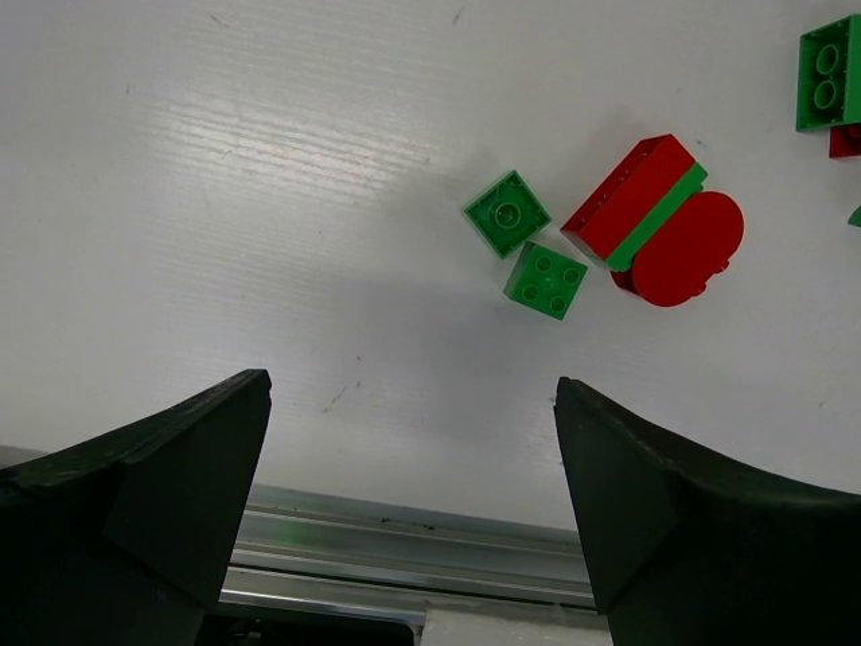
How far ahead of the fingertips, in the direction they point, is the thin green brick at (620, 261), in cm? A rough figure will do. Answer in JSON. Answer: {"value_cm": 11}
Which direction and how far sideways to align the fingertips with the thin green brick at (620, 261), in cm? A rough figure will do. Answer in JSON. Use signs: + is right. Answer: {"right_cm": 10}
